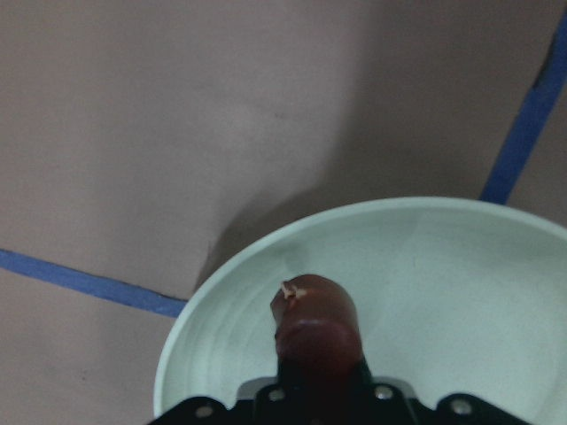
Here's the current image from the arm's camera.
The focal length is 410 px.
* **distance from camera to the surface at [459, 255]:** 15 cm
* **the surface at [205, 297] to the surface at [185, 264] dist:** 3 cm
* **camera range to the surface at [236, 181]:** 16 cm
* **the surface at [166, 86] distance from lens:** 15 cm
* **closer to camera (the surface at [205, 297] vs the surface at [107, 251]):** the surface at [205, 297]
